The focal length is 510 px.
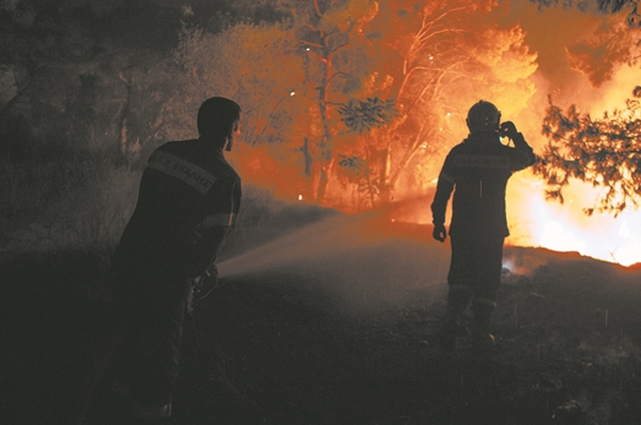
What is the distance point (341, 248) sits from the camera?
8892 mm

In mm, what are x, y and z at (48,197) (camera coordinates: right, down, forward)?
(-4527, -252, 8620)

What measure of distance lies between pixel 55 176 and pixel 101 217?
235 centimetres

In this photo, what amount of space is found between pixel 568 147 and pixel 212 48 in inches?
602

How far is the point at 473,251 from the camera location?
15.1 feet

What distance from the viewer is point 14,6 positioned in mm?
17269

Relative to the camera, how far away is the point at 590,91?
1236 inches

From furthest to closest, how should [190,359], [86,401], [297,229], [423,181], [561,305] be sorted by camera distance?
[423,181] > [297,229] > [561,305] > [190,359] > [86,401]

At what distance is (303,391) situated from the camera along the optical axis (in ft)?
12.9

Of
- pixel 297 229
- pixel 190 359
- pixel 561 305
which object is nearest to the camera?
pixel 190 359

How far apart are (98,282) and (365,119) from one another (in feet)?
45.9

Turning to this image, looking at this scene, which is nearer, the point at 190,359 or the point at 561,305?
the point at 190,359

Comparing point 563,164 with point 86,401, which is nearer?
point 86,401

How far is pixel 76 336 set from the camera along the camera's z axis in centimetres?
439

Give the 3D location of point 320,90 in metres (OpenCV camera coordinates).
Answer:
(0.01, -5.24, 21.50)

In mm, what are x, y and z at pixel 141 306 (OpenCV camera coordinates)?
(-1042, 549, 3020)

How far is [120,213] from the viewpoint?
815 centimetres

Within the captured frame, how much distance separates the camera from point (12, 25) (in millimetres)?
18176

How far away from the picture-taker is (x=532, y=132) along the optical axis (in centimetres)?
2953

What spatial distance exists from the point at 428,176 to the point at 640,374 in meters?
23.2

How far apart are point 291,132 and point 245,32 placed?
451cm

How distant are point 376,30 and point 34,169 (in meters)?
17.7

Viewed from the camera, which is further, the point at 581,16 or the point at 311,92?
the point at 581,16
